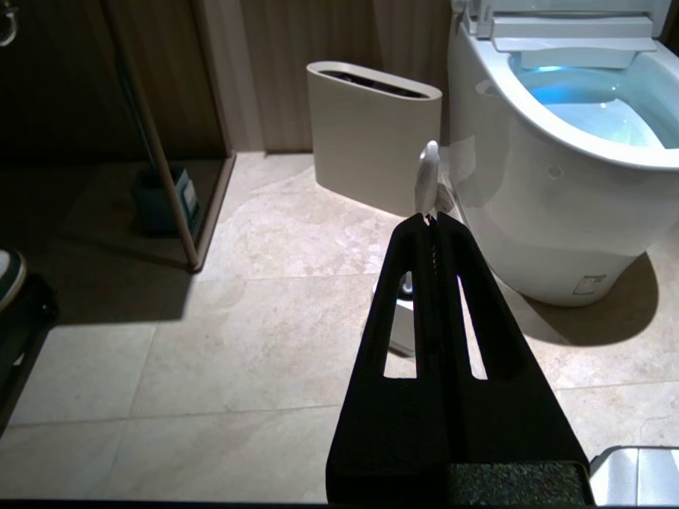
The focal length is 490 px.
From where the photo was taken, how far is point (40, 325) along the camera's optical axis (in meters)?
0.983

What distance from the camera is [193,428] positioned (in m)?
0.811

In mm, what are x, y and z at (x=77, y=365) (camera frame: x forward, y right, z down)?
(917, -470, 200)

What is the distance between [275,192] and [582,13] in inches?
31.42

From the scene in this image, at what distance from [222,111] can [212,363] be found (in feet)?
2.325

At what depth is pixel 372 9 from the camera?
1.140 m

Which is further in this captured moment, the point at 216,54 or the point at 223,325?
the point at 216,54

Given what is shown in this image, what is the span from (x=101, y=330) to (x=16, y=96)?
73.5 cm

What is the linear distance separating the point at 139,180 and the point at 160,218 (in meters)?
0.092

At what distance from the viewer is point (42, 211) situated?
49.80 inches

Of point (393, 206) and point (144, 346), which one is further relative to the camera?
point (393, 206)

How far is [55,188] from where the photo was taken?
133.2cm

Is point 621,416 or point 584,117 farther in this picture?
point 584,117

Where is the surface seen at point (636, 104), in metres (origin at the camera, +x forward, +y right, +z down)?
(0.906, 0.593, -0.300)

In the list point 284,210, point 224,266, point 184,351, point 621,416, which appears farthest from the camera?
point 284,210

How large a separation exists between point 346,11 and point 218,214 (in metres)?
0.574

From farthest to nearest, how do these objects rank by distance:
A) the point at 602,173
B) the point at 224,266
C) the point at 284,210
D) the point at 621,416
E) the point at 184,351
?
the point at 284,210 > the point at 224,266 > the point at 184,351 > the point at 621,416 > the point at 602,173

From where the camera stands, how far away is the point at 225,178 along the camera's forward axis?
130.8 centimetres

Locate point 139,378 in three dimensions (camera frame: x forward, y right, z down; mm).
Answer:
(888, -350, 217)

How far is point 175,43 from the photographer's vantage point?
3.930 ft

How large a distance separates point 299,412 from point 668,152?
68.6cm

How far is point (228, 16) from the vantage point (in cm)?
115.6

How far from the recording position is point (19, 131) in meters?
1.370
